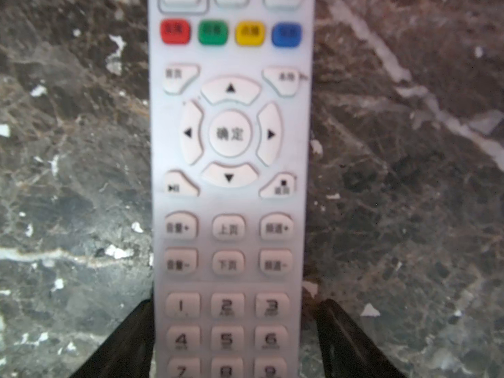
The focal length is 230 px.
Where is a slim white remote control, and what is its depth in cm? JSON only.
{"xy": [231, 16], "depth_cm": 6.5}
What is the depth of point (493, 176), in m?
0.091
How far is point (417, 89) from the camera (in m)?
0.086
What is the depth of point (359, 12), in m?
0.082
